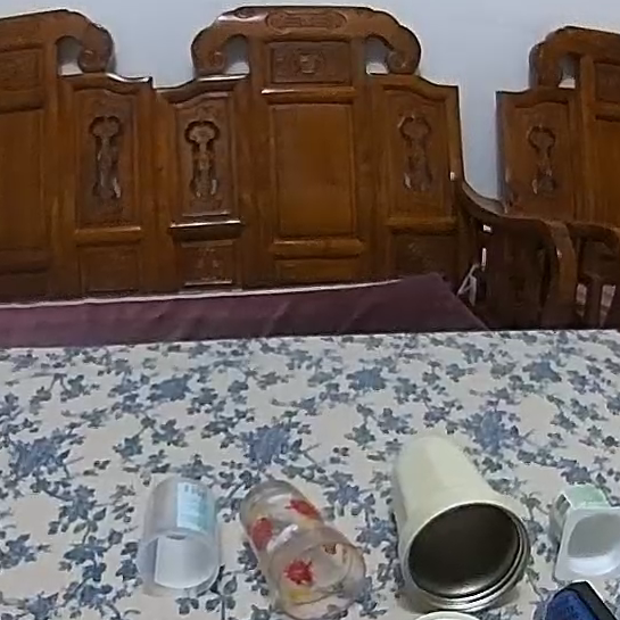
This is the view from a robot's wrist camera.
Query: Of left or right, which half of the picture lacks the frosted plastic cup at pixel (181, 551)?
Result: right
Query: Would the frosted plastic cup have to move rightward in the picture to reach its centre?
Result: yes
